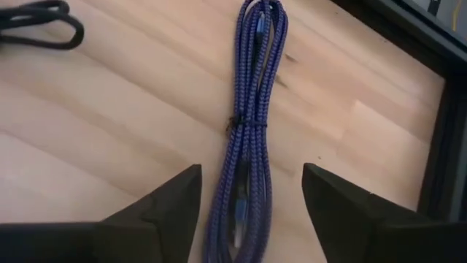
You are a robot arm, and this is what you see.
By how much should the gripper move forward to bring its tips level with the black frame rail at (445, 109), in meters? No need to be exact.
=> 0.09 m
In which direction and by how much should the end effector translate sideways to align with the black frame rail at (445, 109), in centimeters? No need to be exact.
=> 16 cm right
